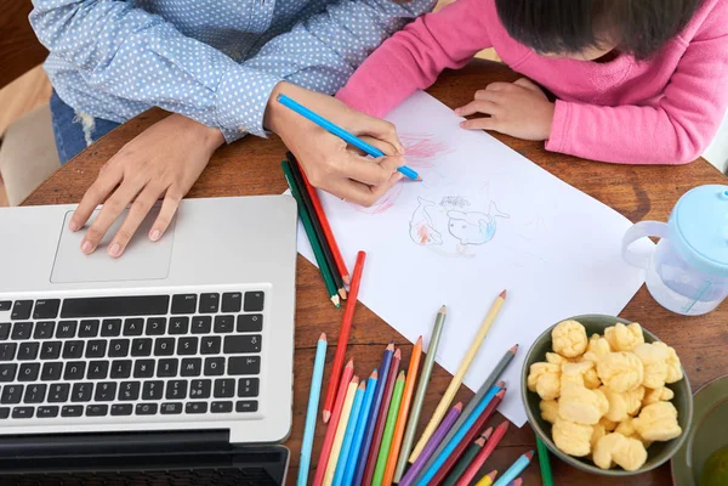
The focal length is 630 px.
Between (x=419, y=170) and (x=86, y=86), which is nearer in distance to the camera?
(x=419, y=170)

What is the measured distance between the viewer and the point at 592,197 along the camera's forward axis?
0.66 metres

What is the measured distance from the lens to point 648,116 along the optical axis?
0.68 meters

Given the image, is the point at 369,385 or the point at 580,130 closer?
the point at 369,385

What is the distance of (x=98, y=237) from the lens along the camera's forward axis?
65 cm

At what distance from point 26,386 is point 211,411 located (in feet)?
0.57

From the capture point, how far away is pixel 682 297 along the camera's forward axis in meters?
0.57

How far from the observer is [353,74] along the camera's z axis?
29.7 inches

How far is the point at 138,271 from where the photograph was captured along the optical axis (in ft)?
2.06

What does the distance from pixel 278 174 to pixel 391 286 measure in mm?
186

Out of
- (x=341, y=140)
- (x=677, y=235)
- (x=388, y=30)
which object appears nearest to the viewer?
(x=677, y=235)

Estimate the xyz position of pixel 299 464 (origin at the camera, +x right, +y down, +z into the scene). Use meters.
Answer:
(-0.05, 0.19, 0.53)

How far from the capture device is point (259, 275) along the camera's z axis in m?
0.62

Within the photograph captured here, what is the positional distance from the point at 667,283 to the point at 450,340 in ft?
0.67

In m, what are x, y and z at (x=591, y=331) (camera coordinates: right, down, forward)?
(0.18, 0.07, 0.51)

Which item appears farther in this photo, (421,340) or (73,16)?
(73,16)

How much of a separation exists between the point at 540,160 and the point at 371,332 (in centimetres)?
27

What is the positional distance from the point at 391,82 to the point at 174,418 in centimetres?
43

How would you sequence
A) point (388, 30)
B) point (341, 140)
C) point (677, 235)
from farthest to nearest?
point (388, 30) → point (341, 140) → point (677, 235)

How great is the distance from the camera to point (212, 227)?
656mm

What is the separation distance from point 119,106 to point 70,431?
46 centimetres

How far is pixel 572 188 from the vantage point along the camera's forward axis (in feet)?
2.18

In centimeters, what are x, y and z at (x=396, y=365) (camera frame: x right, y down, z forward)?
(3, 11, 56)
